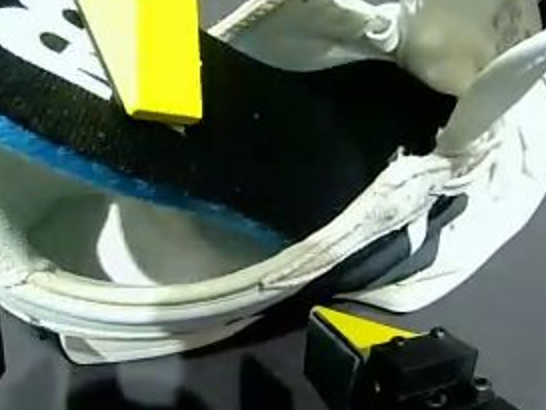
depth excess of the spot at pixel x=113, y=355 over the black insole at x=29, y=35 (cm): 10.7
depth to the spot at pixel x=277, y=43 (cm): 12.9
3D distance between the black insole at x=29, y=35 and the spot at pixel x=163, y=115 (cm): 2.7
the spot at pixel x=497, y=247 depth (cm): 17.9
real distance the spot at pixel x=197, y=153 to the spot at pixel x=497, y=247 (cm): 15.8
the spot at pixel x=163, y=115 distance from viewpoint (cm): 7.1
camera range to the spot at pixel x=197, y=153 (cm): 8.1
